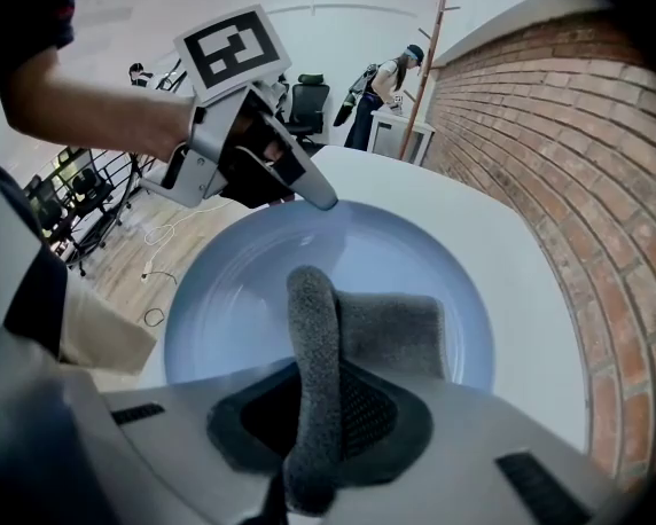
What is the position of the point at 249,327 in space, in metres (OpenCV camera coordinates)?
(-0.069, 0.057, 0.137)

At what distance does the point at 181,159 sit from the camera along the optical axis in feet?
0.341

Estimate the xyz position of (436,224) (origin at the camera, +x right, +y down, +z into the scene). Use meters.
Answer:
(0.174, -0.063, 0.249)

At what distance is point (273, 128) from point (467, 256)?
0.911 ft

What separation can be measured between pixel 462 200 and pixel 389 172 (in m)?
0.180

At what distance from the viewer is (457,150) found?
2.673 ft

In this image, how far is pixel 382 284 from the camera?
6.85 inches

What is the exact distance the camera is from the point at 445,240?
228 millimetres

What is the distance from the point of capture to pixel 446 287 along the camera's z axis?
0.513 ft

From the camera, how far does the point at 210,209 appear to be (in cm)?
135.6

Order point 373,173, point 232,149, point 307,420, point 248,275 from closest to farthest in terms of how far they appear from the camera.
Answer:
point 307,420
point 232,149
point 248,275
point 373,173

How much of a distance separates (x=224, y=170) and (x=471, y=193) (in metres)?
0.534

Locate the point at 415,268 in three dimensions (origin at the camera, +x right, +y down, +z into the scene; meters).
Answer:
(0.094, 0.006, 0.174)

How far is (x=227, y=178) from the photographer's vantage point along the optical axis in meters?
0.132

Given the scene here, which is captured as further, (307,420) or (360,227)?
(360,227)

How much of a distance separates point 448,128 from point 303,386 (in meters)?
1.664

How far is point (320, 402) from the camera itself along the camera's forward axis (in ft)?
0.251

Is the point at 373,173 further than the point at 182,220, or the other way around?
the point at 182,220

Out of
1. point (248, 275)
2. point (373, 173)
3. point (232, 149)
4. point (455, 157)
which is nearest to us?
point (232, 149)

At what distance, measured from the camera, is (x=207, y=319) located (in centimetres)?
12.1

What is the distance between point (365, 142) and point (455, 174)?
1255 millimetres

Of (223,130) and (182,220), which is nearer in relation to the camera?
(223,130)

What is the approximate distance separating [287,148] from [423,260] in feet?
0.558
